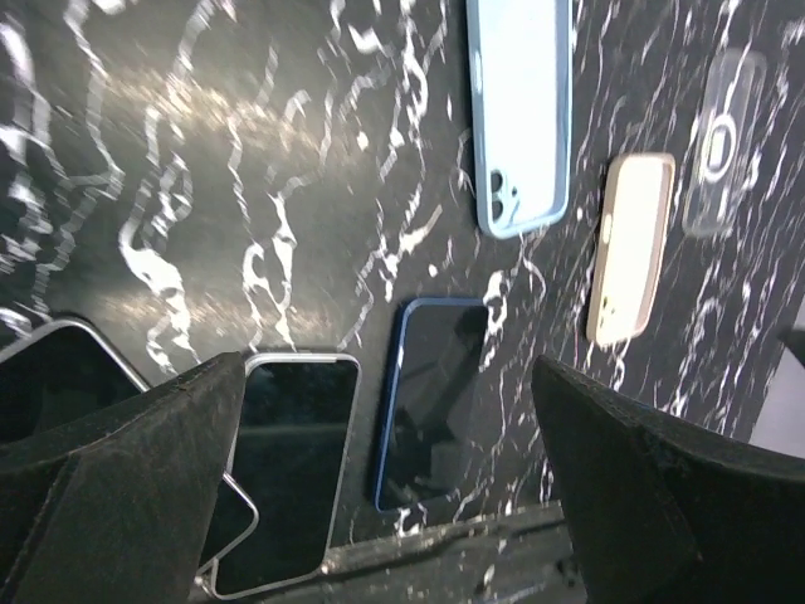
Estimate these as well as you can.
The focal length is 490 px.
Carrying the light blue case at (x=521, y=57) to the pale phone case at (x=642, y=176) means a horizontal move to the right in the frame.
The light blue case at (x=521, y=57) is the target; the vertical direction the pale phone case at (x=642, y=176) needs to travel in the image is up.
